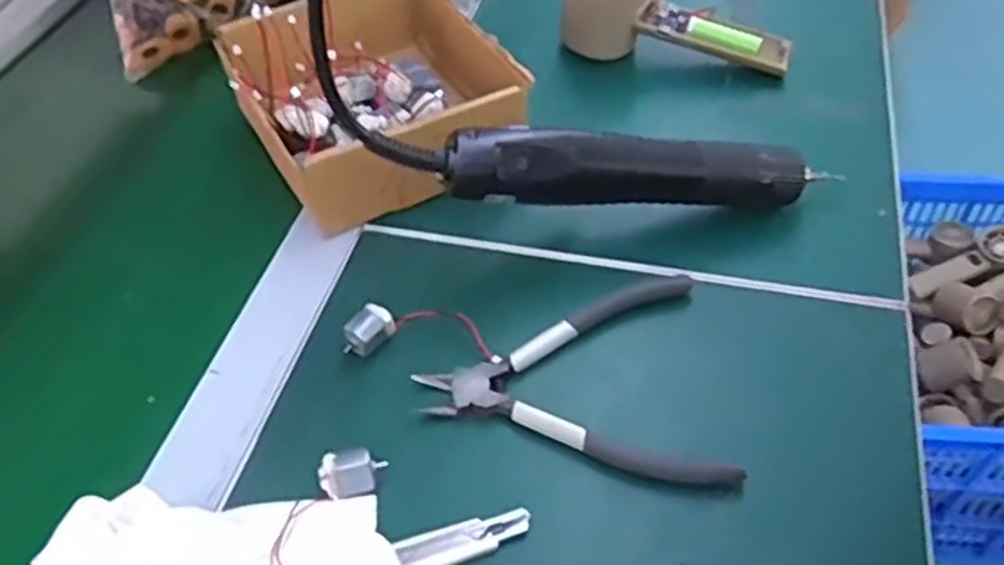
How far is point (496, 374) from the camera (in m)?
0.405
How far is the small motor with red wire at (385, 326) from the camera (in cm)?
42.1
